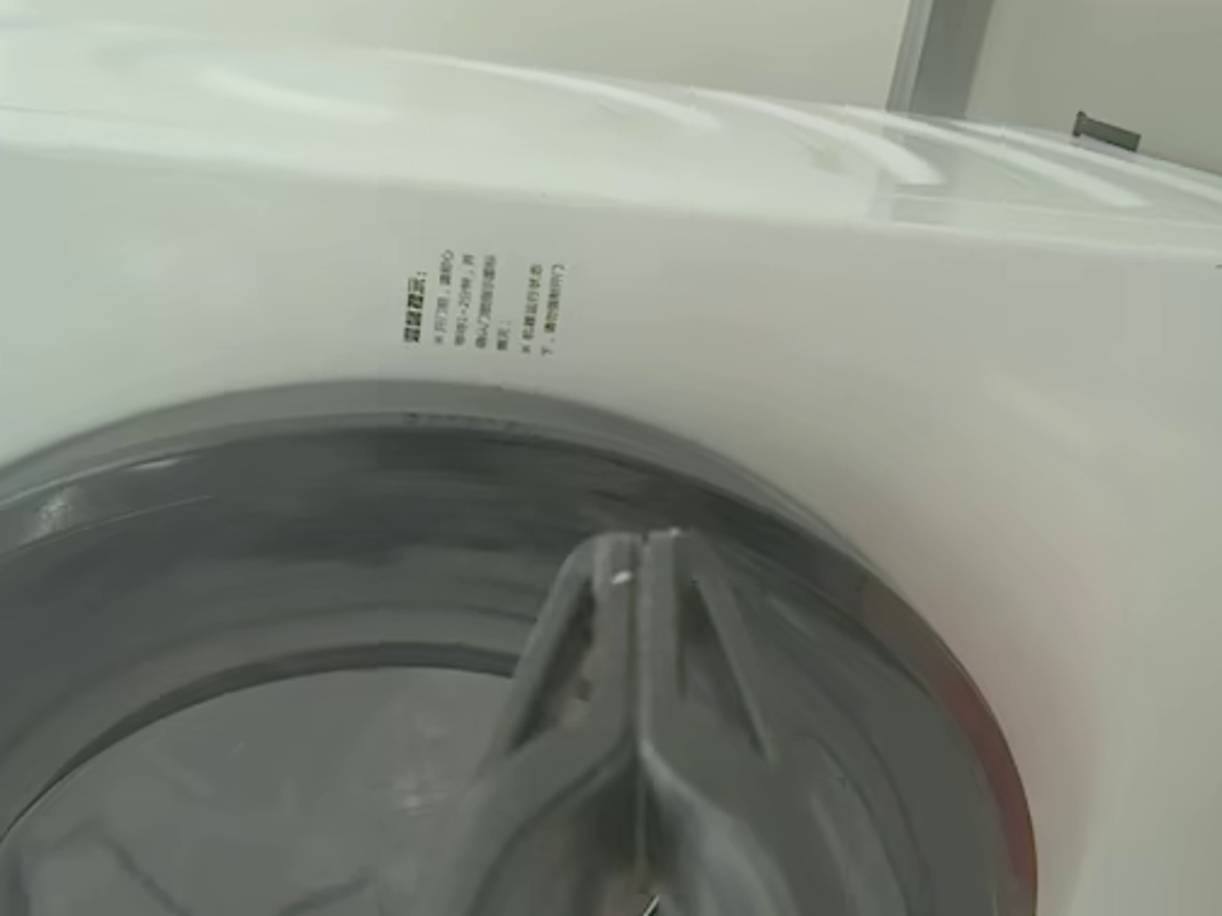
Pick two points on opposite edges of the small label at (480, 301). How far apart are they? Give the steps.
Real size ~ 5.0 cm
Edges: (404, 295), (564, 309)
Size in pixels = sqrt((564 - 404)**2 + (309 - 295)**2) = 161 px
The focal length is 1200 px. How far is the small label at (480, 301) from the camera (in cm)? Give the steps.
Depth = focal length * real size / size in pixels = 1200 * 5.0 / 161 = 37.3 cm
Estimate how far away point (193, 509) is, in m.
0.36
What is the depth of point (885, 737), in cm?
44.5
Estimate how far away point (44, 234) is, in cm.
34.5
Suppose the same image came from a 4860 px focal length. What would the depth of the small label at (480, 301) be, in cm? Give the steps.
Depth = focal length * real size / size in pixels = 4860 * 5.0 / 161 = 150.9 cm
